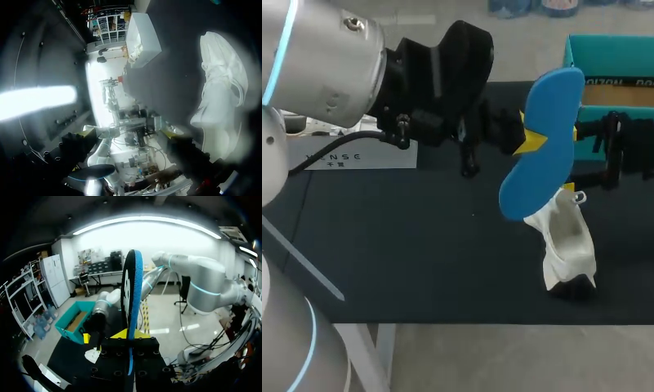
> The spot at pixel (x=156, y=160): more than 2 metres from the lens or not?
yes
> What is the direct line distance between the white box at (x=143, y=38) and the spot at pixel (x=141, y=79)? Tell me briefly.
Around 0.50 metres.
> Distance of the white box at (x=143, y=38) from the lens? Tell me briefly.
Close to 0.33 metres.
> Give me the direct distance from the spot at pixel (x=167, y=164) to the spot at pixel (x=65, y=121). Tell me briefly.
My estimate is 4.02 metres.
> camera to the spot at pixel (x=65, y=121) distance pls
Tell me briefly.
Estimated at 2.71 metres.
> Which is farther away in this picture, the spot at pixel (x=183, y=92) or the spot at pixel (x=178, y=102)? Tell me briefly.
The spot at pixel (x=178, y=102), I'd say.
